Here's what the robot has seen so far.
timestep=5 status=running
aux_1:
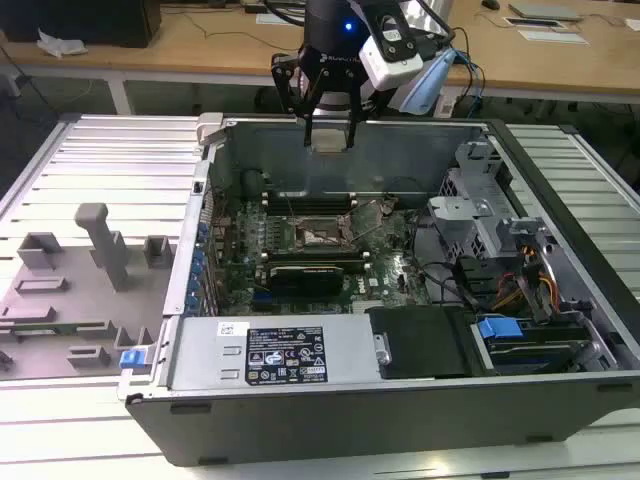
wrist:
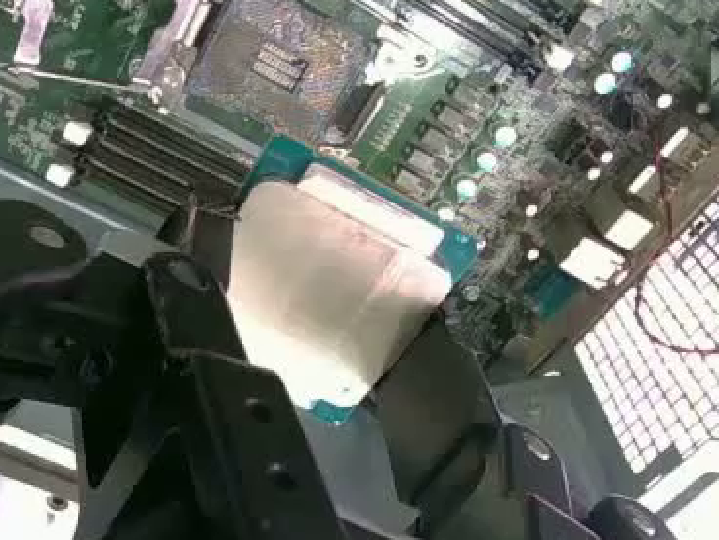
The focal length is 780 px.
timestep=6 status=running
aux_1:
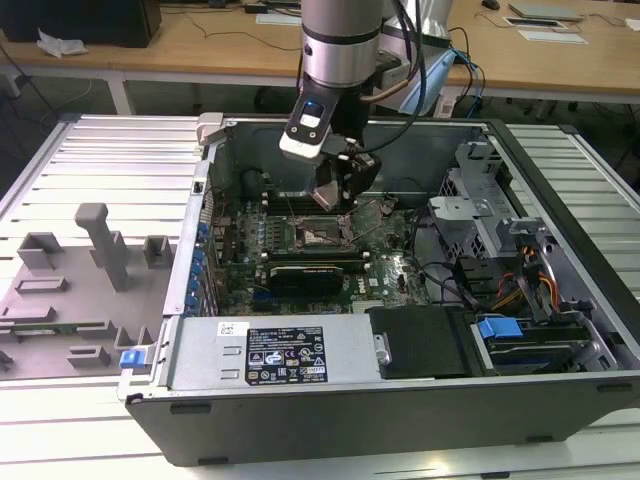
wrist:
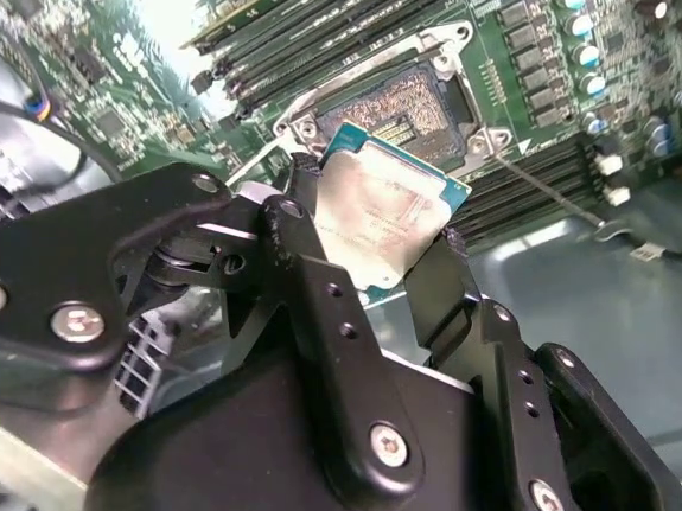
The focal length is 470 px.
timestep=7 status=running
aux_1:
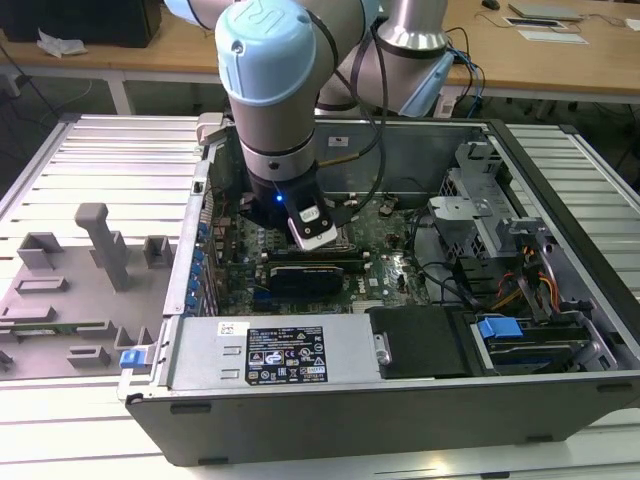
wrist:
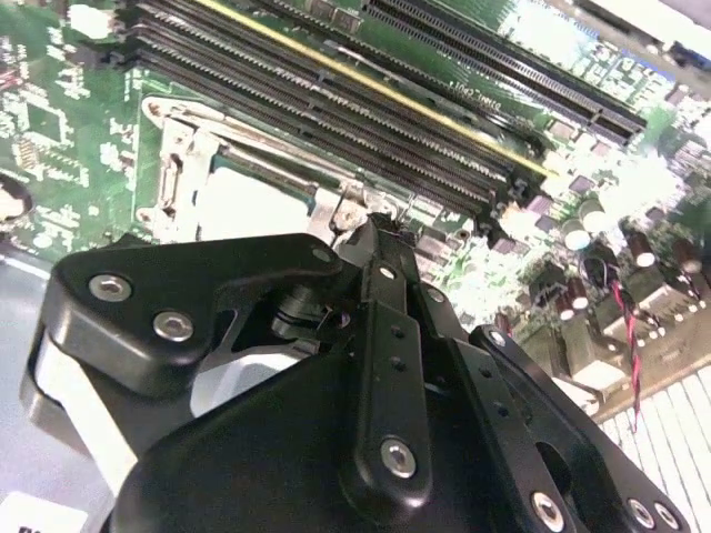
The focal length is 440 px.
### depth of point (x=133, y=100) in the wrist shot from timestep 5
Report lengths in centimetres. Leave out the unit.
31.0

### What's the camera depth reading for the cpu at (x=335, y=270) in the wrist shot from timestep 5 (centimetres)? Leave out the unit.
14.0

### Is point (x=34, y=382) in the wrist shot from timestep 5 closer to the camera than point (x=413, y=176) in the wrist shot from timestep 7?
Yes

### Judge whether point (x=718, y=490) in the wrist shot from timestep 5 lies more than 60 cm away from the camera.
No

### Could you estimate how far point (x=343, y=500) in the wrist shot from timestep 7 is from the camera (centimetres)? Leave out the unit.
6.1

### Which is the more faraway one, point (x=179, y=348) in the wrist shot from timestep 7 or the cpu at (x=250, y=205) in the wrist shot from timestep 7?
cpu at (x=250, y=205) in the wrist shot from timestep 7

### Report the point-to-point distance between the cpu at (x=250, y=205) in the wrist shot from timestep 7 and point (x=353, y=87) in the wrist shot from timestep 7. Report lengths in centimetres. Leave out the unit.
6.3

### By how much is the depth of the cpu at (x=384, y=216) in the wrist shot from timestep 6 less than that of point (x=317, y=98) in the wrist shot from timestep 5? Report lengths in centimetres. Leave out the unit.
16.7

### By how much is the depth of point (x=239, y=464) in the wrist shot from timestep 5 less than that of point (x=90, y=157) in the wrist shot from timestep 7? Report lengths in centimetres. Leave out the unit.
10.9

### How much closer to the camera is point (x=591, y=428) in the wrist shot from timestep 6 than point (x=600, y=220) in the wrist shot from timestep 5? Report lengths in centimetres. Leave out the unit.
23.6

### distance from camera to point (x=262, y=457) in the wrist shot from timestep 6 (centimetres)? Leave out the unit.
6.0

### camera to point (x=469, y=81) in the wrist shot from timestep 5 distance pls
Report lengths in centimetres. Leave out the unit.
31.8

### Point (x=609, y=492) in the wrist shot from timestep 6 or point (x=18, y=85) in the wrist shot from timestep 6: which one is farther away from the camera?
point (x=18, y=85) in the wrist shot from timestep 6

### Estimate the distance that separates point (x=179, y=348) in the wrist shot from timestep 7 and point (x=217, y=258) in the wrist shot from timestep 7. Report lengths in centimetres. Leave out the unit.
2.7

